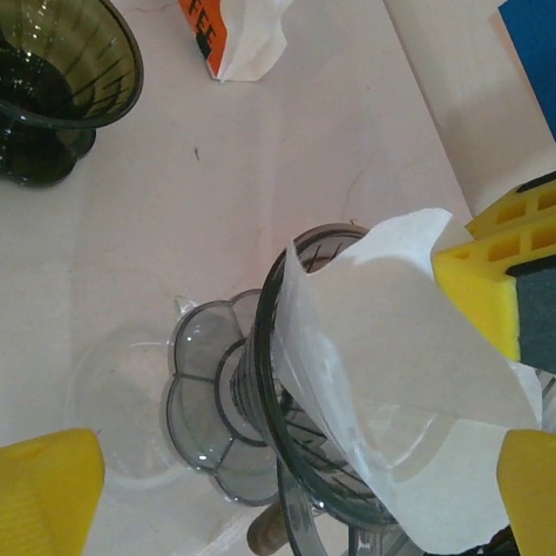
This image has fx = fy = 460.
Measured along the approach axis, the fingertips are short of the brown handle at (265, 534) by 10 cm.
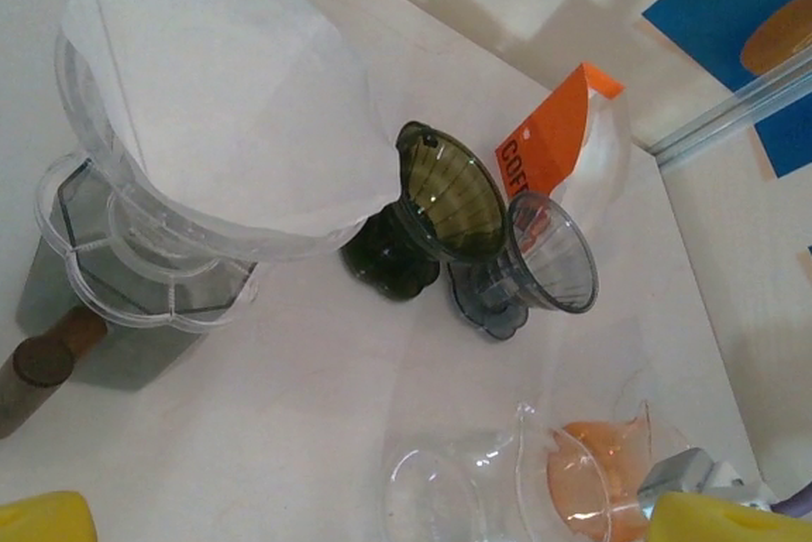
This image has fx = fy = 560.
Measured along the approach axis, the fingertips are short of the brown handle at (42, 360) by 9 cm.
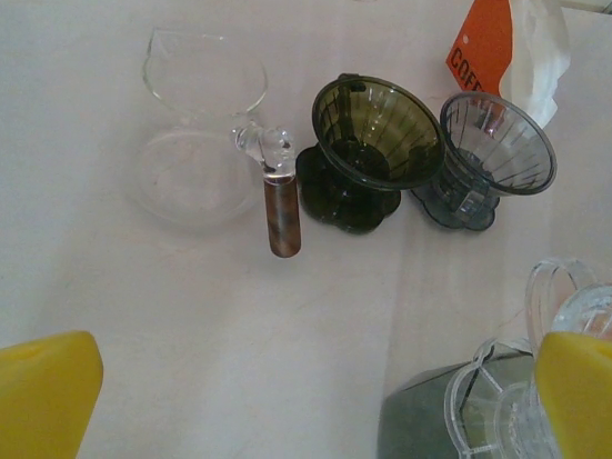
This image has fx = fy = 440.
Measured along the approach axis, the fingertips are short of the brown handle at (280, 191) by 17 cm.
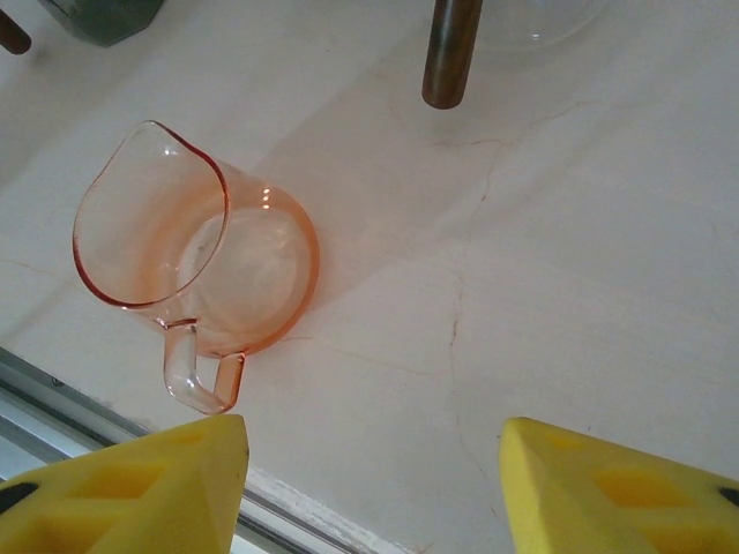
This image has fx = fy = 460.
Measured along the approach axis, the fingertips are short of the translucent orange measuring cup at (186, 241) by 19 cm.
